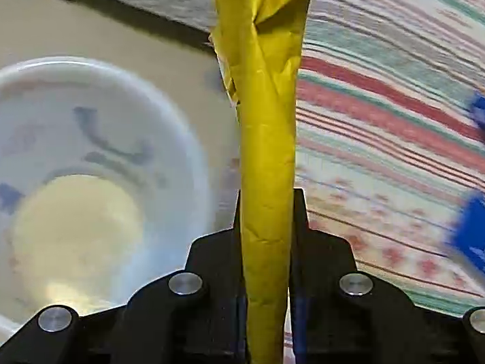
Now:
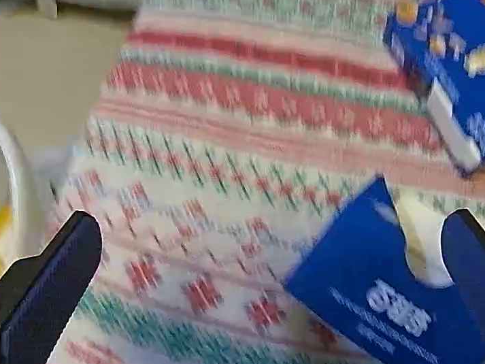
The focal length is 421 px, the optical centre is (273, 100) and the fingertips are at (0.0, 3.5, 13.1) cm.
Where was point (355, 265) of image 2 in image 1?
[478, 235]
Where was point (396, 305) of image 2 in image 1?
out of view
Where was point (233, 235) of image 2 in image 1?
[404, 217]
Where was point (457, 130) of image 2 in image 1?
out of view
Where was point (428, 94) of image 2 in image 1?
out of view
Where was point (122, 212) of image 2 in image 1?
[331, 196]
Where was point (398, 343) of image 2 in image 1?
out of view
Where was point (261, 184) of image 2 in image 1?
[416, 186]
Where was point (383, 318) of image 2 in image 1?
out of view
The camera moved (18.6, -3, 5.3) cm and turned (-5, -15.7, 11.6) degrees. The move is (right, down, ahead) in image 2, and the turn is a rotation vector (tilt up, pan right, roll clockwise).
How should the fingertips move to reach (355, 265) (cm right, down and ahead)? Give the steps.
Match in image 1: (478, 235)
Lens distortion: too large to triangulate
Depth ≈ 15.5 cm
Right of the camera ≈ 3.2 cm
Down from the camera ≈ 6.5 cm
From the fingertips = (right, down, depth) - fingertips = (3.2, 6.5, 15.5) - (0.0, 3.5, 13.1) = (3.2, 3.0, 2.4) cm
Between the fingers? no
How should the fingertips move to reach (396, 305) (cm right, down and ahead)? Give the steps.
Match in image 1: out of view, so can't triangulate
Depth ≈ 14.3 cm
Right of the camera ≈ 4.7 cm
Down from the camera ≈ 7.9 cm
From the fingertips = (right, down, depth) - fingertips = (4.7, 7.9, 14.3) - (0.0, 3.5, 13.1) = (4.7, 4.4, 1.2) cm
Between the fingers? no
